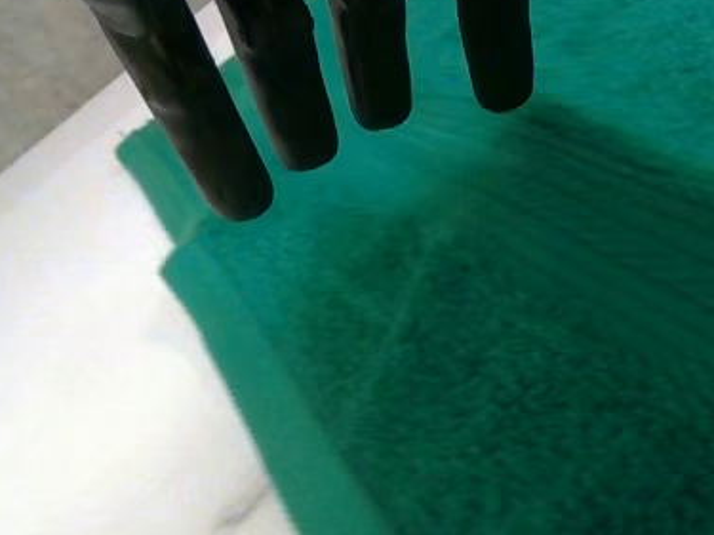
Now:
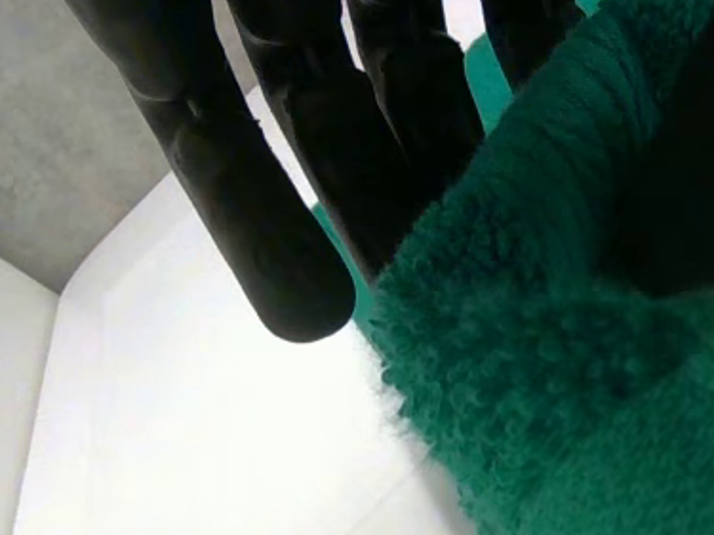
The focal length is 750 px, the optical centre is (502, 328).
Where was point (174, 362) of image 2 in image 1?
out of view
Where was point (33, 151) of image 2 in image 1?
out of view
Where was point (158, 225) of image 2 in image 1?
out of view
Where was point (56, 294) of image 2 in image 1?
out of view
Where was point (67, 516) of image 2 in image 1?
out of view
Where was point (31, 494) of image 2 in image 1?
out of view
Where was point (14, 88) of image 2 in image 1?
out of view
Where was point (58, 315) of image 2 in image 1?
out of view
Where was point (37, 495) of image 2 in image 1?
out of view
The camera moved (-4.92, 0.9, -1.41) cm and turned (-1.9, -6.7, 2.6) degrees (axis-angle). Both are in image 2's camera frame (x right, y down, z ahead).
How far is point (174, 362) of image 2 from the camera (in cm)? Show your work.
In image 1: out of view, so can't triangulate
Depth ≈ 43.9 cm
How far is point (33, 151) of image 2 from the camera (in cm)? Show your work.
In image 1: out of view, so can't triangulate
Depth ≈ 61.0 cm
